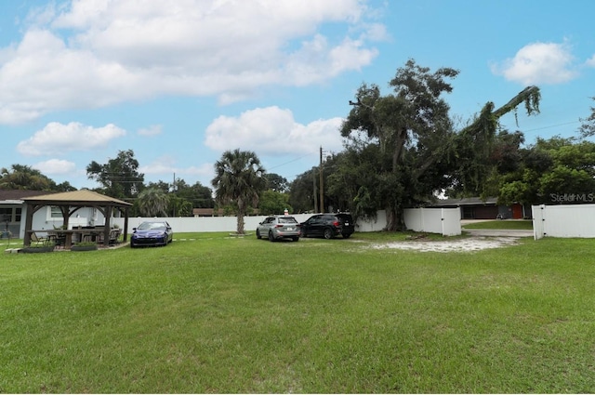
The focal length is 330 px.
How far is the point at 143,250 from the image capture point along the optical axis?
562 inches

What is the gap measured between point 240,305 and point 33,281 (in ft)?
17.9

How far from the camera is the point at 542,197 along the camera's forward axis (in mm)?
26188

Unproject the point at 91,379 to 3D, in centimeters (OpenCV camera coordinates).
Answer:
(-194, 172, 308)

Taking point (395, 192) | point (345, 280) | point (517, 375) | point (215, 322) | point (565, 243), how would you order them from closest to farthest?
point (517, 375) < point (215, 322) < point (345, 280) < point (565, 243) < point (395, 192)

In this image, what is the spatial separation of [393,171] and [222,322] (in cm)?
1911

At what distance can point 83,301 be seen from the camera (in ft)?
18.0

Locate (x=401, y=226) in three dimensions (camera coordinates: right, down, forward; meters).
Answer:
(7.24, 2.01, 22.81)

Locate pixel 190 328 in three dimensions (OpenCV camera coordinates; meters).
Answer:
(-1.41, 1.72, 4.28)

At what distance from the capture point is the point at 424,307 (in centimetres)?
497

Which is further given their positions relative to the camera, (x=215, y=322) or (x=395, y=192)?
(x=395, y=192)

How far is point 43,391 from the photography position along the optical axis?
290 cm

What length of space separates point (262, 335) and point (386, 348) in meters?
1.47

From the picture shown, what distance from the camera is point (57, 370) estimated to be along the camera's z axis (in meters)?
3.23

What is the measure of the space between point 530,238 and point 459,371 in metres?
15.9

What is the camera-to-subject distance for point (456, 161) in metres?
19.9

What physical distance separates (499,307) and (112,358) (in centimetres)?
519

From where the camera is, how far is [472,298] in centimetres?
533

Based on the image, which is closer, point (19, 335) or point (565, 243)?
point (19, 335)

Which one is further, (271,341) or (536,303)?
(536,303)

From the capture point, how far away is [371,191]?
22.1m

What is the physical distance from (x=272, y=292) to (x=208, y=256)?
5.71 meters

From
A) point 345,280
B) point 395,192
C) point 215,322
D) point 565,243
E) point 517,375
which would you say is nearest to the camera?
point 517,375
